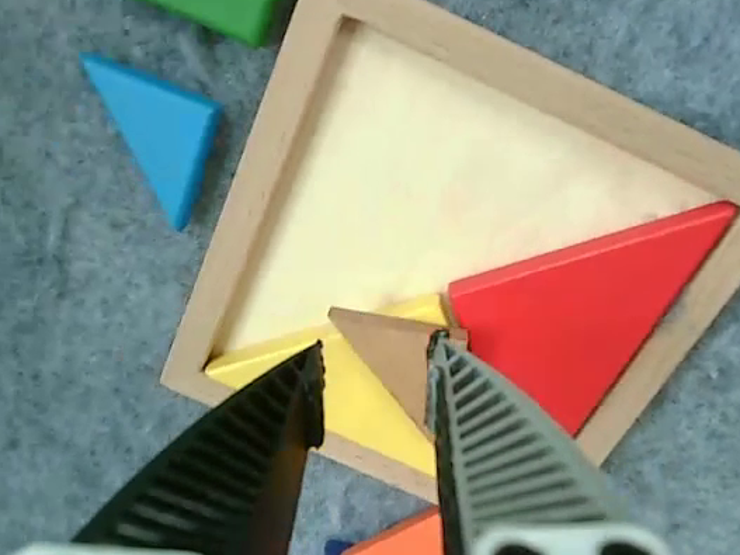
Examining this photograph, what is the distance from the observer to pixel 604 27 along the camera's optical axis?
0.472ft

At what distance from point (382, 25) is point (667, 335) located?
0.103 meters

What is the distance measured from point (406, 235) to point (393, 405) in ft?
0.156

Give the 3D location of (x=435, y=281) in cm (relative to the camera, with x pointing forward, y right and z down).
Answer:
(16.8, 1.8, 0.1)

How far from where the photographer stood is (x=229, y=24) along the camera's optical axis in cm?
14.2

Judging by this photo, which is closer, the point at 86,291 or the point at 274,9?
the point at 274,9

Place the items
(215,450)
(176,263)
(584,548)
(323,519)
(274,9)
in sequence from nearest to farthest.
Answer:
(584,548), (215,450), (274,9), (176,263), (323,519)

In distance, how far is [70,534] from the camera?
0.214 m

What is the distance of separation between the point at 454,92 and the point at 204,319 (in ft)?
0.288

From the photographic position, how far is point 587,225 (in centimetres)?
15.9

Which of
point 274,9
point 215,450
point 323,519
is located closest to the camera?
point 215,450

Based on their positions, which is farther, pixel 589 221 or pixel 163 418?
pixel 163 418

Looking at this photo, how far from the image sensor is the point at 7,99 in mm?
162

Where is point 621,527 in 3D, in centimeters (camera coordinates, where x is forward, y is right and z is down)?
(7.8, 3.0, 3.0)

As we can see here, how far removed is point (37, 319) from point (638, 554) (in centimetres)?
17.1

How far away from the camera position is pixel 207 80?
0.156 meters

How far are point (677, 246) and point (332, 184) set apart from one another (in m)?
0.084

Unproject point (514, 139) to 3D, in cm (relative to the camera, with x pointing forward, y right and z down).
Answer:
(15.2, 3.5, -3.3)

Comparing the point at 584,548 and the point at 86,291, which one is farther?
the point at 86,291

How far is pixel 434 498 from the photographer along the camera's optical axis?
185mm

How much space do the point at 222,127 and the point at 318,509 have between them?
0.121 m

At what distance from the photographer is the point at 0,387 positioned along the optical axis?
19.5 cm

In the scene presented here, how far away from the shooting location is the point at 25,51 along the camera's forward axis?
0.157 m
